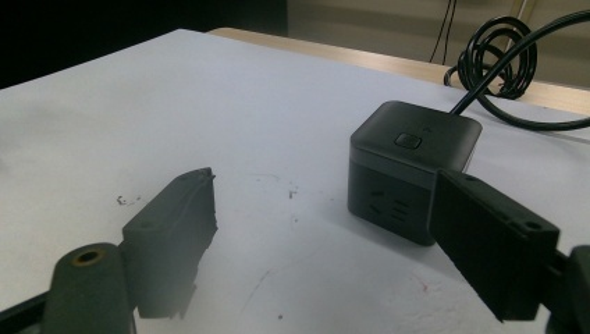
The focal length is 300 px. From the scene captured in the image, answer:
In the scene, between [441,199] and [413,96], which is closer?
[441,199]

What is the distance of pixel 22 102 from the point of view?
384mm

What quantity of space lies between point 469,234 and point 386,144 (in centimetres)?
8.4

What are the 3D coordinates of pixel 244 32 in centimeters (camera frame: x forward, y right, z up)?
(60.1, -10.0, 26.7)

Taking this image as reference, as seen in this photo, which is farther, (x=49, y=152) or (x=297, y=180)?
(x=49, y=152)

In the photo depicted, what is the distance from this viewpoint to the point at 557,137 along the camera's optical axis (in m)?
0.245

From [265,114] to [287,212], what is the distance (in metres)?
0.134

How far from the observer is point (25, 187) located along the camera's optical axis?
25.2cm

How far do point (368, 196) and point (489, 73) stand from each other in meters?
0.137

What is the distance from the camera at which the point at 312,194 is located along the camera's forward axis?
0.712 feet

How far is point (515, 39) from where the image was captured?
0.993ft

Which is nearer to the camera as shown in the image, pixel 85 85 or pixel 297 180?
pixel 297 180

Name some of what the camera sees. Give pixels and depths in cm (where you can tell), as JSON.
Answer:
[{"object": "cable coil", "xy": [498, 63]}, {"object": "cube", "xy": [412, 167], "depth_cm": 15.0}]

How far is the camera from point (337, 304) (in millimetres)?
155

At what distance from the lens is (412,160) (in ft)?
0.494

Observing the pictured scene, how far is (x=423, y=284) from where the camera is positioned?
0.520 feet

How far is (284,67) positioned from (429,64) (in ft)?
0.659

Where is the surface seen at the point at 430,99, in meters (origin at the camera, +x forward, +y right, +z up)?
(0.304, 0.137, 0.068)
